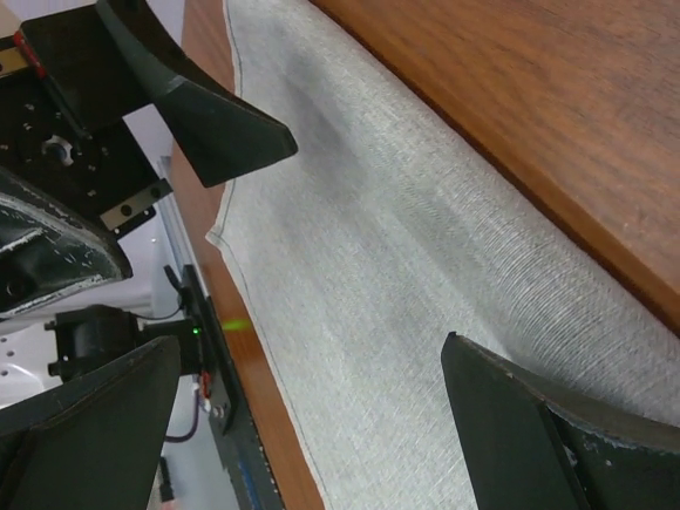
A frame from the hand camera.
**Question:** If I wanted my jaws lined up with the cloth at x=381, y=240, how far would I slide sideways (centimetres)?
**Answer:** right: 3.3

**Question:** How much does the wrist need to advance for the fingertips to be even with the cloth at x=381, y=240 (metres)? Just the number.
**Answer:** 0.077

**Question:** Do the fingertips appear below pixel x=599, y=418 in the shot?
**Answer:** no

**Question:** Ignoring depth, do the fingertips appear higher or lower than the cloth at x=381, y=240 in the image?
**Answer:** lower

